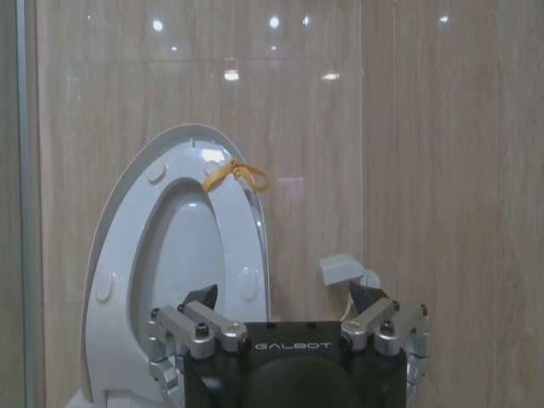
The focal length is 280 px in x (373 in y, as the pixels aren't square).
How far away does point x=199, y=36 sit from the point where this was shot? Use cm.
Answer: 89.4 cm
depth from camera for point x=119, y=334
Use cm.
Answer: 54.8 cm
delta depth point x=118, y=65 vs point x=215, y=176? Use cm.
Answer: 27.7 cm
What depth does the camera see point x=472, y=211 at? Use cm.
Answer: 38.9 cm
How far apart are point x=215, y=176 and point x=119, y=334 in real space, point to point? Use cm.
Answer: 31.0 cm
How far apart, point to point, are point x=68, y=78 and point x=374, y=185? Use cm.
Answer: 100.5 cm
